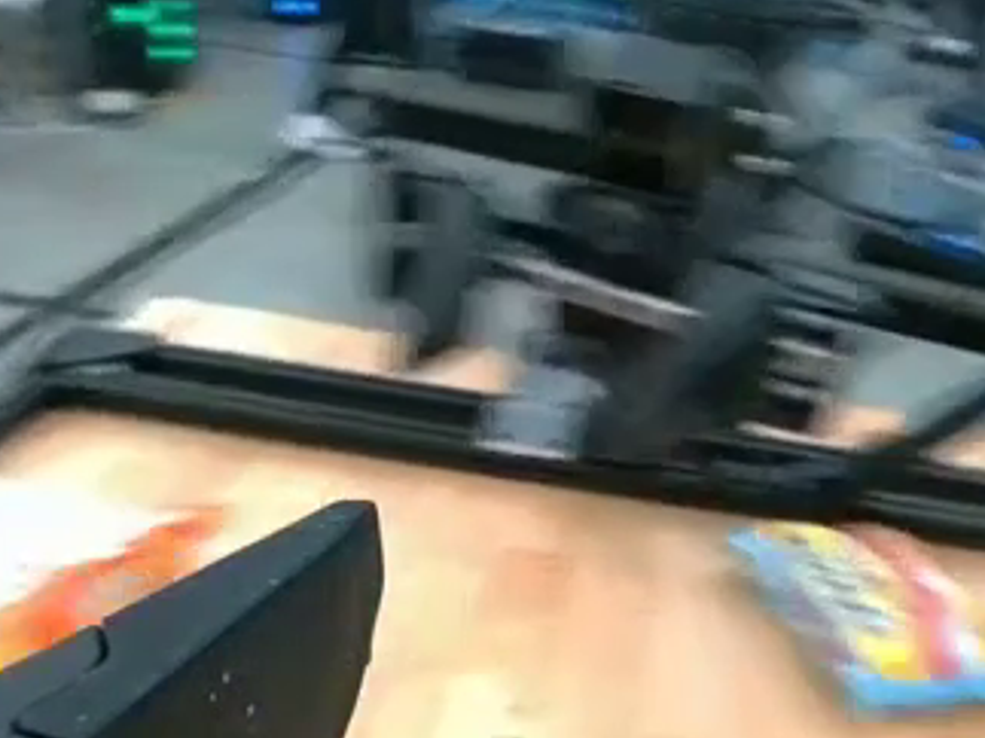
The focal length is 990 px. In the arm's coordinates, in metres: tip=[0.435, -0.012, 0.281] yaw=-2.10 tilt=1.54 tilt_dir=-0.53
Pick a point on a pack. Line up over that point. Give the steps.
Pack: pixel (895, 617)
Spot straight below the gripper: below the image
Gap right in the image ≈ 0.153 m
Gap up in the image ≈ 0.306 m
Image right, in the arm's axes = (cos(yaw), sin(yaw)) = (cos(-2.10), sin(-2.10)) = (-0.505, -0.863)
Image up, in the arm's axes = (-sin(yaw), cos(yaw)) = (0.863, -0.505)
Move = gap right * image right + gap up * image up = 0.153 * (-0.505, -0.863) + 0.306 * (0.863, -0.505) = (0.187, -0.287) m
Target = tip + move = (0.435, -0.012) + (0.187, -0.287) = (0.622, -0.299) m
Distance to move = sqrt(0.187^2 + (-0.287)^2) = 0.343 m
Lined up already (within 0.02 m)? 0.343 >= 0.02, so no
